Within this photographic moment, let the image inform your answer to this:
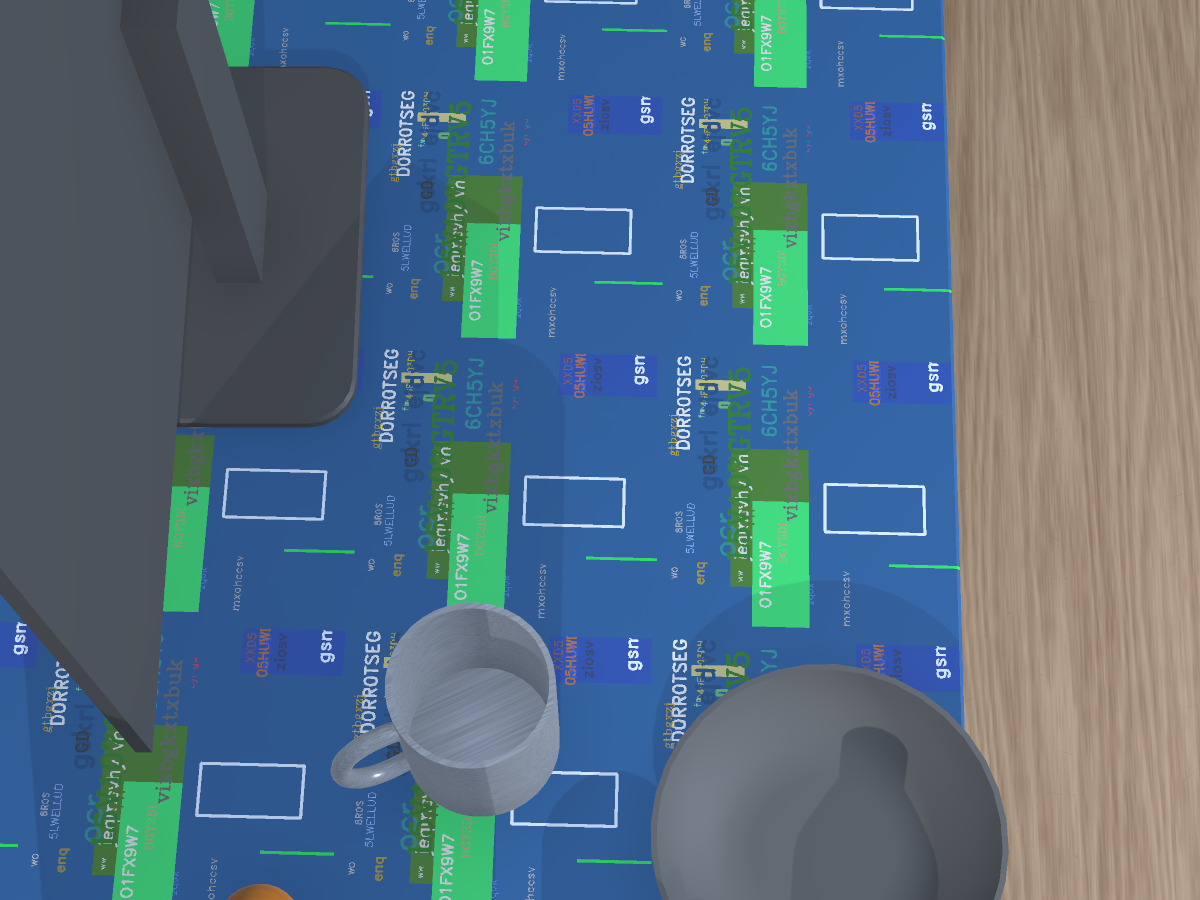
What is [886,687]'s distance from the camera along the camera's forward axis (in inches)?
45.55

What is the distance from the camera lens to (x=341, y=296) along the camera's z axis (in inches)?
49.55

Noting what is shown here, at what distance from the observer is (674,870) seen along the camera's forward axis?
113.3cm

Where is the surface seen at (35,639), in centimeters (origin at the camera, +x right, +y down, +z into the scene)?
(-29.7, 10.0, 120.1)

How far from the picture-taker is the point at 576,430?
1.24m

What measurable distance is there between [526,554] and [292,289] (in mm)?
200

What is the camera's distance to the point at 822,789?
1168mm

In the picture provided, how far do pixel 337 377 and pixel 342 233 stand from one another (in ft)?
0.28

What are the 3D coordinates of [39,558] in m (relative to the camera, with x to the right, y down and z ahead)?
(-0.215, 0.042, 0.875)

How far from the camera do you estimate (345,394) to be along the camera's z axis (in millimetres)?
1238

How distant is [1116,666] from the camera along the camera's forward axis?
6.320ft

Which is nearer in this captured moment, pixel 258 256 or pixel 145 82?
pixel 145 82

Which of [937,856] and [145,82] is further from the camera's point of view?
[937,856]

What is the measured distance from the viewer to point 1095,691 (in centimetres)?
191.9

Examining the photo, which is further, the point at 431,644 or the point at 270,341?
the point at 270,341

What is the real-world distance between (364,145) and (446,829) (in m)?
0.39

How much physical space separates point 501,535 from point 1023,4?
1135mm

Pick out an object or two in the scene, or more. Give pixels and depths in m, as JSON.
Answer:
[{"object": "monitor", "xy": [112, 291], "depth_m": 1.002}]
